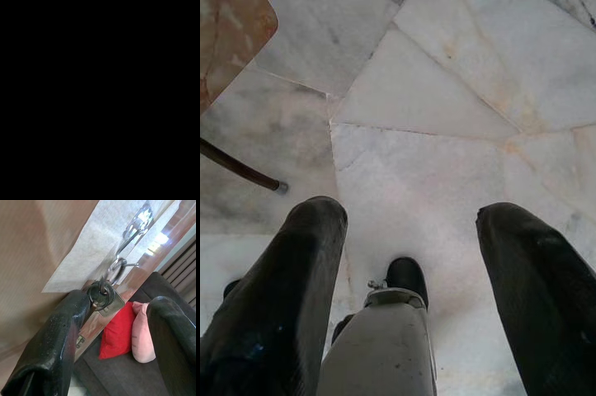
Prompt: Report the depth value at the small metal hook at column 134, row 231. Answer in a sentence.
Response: Measured from the camera, the small metal hook at column 134, row 231 is 10.1 cm away.

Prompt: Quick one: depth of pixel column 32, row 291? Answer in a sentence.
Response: The camera sees pixel column 32, row 291 at a depth of 7.4 cm.

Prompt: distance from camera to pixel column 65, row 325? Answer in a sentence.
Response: The camera is separated from pixel column 65, row 325 by 7.3 cm.

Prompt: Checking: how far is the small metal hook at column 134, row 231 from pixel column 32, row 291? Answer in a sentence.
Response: The distance separating the small metal hook at column 134, row 231 and pixel column 32, row 291 is roughly 7.0 cm.

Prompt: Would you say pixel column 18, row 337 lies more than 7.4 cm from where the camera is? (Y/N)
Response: Y

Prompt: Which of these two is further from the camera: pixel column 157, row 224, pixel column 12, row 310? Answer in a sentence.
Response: As for pixel column 157, row 224 and pixel column 12, row 310, the farther away is pixel column 157, row 224.

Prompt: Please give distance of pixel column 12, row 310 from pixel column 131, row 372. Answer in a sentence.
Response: Measured point to point, pixel column 12, row 310 and pixel column 131, row 372 are 91.0 cm apart.

